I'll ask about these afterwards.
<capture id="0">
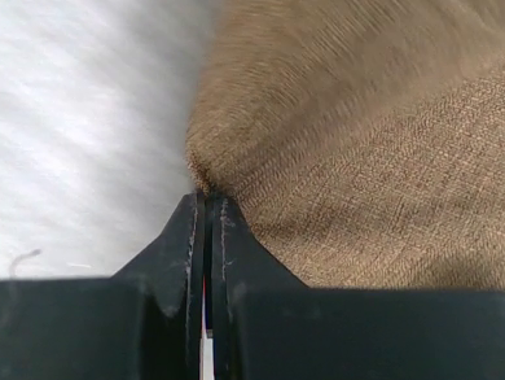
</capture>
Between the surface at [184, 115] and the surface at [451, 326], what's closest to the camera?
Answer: The surface at [451, 326].
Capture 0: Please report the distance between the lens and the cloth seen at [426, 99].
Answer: 5.6 inches.
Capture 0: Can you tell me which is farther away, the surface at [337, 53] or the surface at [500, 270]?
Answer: The surface at [500, 270].
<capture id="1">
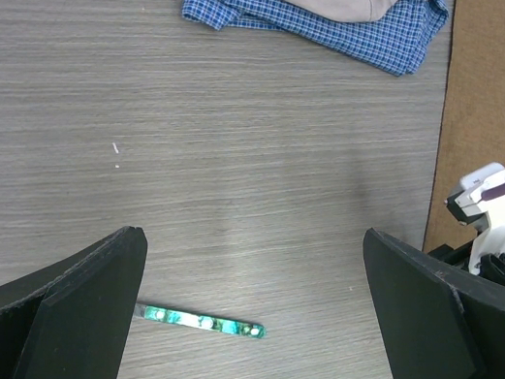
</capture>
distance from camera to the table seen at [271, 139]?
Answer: 15.6 inches.
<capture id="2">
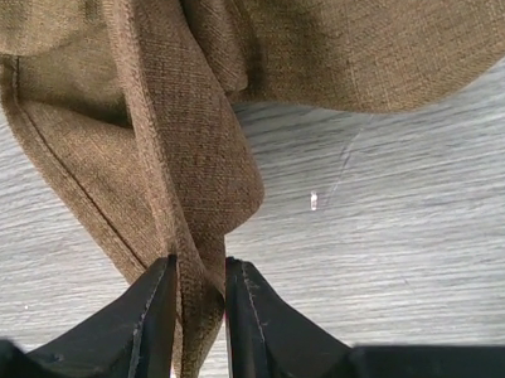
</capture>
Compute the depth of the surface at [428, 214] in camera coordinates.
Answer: 7.8 inches.
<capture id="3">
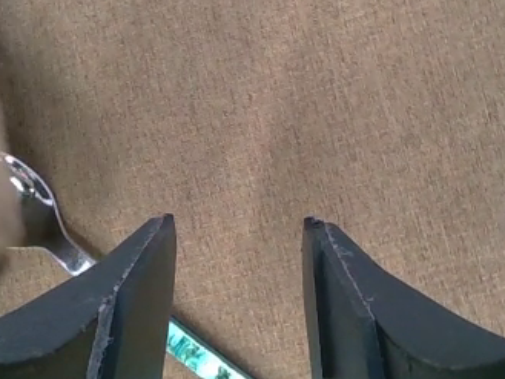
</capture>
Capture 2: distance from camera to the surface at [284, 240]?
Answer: 8.7 inches.
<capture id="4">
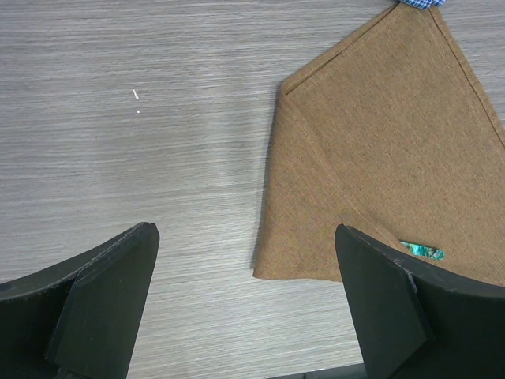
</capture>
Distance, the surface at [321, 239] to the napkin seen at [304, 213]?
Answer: 1.4 inches.
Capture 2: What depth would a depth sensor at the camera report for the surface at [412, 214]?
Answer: 7.9 inches.
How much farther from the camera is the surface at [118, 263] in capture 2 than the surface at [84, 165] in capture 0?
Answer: 1.9 inches.
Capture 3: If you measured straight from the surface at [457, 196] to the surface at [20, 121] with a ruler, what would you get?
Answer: 7.7 inches.
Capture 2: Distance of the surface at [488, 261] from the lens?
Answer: 7.8 inches.
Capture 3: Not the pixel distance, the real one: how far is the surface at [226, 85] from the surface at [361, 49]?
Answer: 2.3 inches.
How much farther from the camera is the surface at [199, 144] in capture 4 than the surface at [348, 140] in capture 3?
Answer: 3.2 inches.
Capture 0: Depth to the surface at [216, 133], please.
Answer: 5.6 inches.
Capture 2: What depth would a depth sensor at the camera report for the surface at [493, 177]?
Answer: 7.4 inches.
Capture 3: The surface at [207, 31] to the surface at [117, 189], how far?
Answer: 3.2 inches.
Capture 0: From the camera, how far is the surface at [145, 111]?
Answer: 5.5 inches.
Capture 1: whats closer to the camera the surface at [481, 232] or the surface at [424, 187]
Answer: The surface at [481, 232].
